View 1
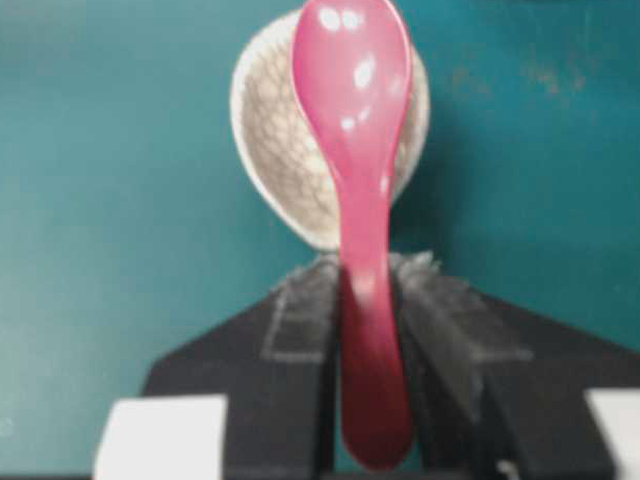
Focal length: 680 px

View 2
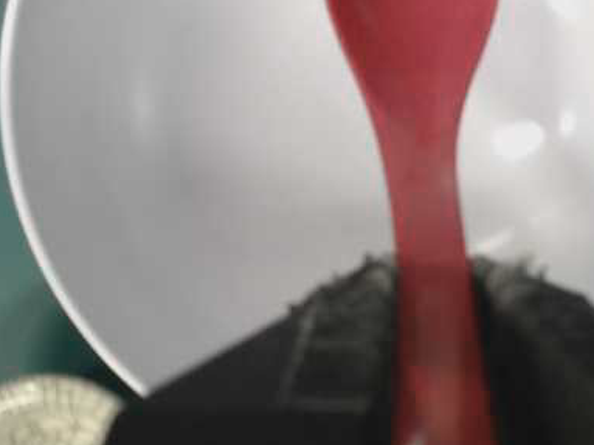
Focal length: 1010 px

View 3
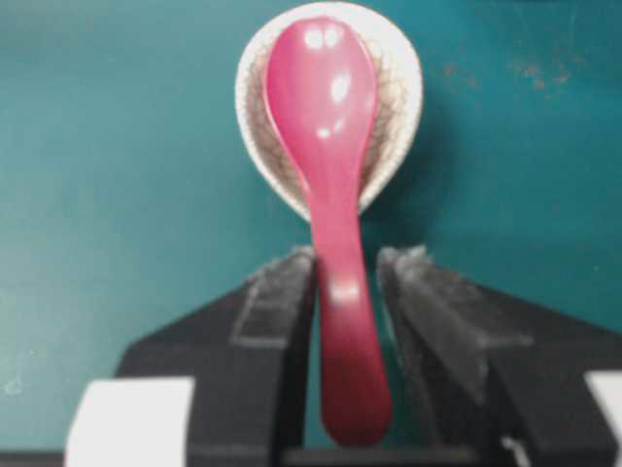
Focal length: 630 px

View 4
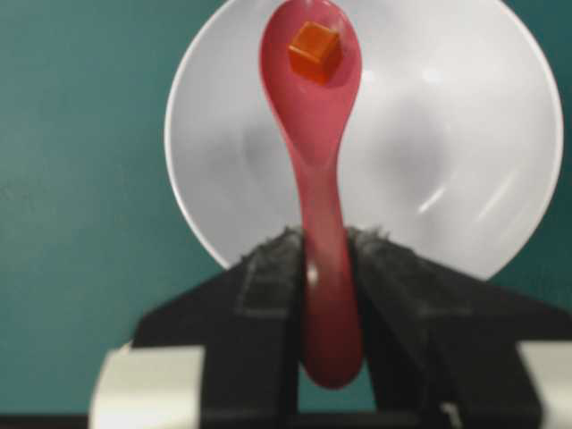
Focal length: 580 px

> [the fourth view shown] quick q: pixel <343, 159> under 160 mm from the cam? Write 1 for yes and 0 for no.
0
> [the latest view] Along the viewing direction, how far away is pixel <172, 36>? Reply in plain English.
Approximately 321 mm.
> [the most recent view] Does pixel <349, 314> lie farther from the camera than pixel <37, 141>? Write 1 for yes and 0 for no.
0
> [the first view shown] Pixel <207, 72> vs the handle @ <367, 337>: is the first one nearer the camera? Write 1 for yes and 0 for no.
0
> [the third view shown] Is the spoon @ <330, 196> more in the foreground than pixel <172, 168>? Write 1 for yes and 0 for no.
1
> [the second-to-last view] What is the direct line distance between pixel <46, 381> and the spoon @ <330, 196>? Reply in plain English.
104 mm or so.
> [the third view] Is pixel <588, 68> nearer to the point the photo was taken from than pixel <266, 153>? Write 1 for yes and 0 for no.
0
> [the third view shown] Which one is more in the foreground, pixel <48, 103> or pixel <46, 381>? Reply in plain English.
Pixel <46, 381> is closer.
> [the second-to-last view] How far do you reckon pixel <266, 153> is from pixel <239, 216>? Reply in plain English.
~25 mm
